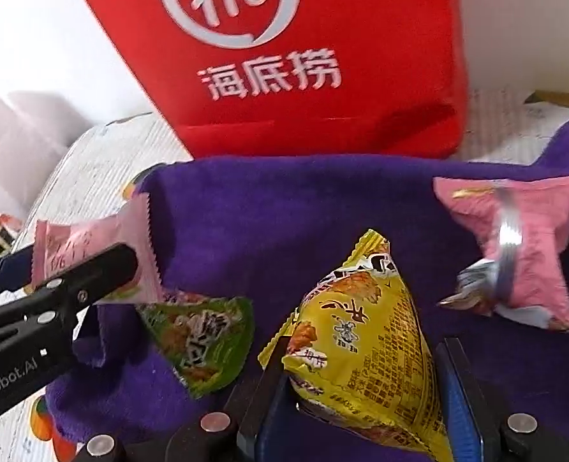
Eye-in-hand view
[request] Estimate how far point (468, 280) lies from point (561, 188) in the physical scene. (Unit: inches)
[reply] Approximately 2.8 inches.
[request] camera to point (168, 113) distance pls
(Unit: inches)
[reply] Approximately 11.6 inches.
[request] What's the depth to point (555, 251) in inches?
[reply] Approximately 5.4 inches.
[request] Please determine how far apart point (555, 251) and point (272, 268) are. (Unit: inches)
[reply] Approximately 6.6 inches.
[request] How far is point (567, 372) from me, looking through this camera in inches?
[reply] Approximately 5.8 inches.
